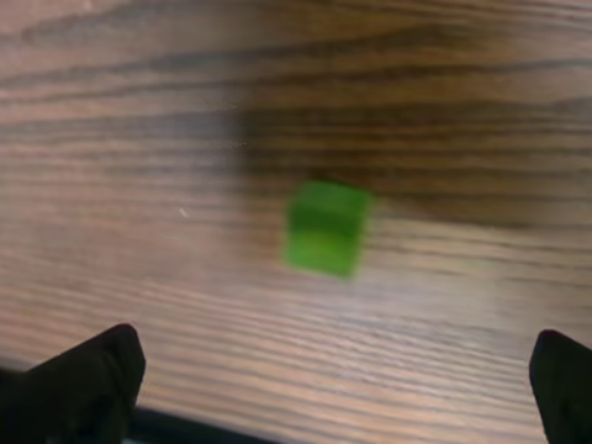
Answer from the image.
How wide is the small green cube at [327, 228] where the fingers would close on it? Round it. 3 centimetres
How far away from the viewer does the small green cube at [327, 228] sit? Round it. 14 centimetres
